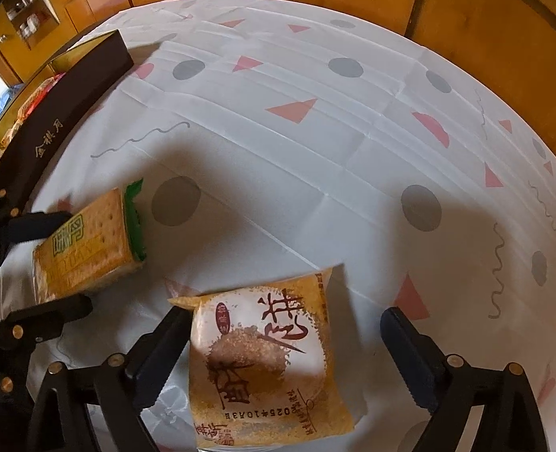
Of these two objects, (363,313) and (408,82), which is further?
(408,82)

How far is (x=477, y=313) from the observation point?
0.103m

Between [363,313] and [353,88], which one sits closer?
[363,313]

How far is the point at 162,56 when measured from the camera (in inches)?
7.53

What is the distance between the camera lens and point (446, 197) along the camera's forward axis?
129mm

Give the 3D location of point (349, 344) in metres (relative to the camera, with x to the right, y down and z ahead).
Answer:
(0.033, 0.056, 0.102)

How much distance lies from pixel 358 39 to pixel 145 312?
0.297 meters

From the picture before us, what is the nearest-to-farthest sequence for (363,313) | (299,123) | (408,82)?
(363,313) < (299,123) < (408,82)

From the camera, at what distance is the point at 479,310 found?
0.341ft

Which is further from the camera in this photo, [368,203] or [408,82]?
[408,82]

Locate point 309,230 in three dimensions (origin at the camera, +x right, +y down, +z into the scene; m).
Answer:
(0.015, 0.002, 0.122)

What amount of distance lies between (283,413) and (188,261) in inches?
3.28

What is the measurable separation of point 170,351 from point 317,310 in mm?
63

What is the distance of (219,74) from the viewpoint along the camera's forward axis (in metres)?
0.169

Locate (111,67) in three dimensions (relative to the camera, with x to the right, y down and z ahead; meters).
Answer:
(-0.176, -0.169, 0.174)

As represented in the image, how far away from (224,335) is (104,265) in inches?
2.64

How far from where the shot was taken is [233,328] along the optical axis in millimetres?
91

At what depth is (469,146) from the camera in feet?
0.477

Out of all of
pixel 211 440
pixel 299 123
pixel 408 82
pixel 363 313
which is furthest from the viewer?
pixel 408 82

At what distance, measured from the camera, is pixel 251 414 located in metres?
0.078

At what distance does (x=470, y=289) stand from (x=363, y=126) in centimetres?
12.3

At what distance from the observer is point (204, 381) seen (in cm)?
8.3

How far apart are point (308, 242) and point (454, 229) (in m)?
0.093
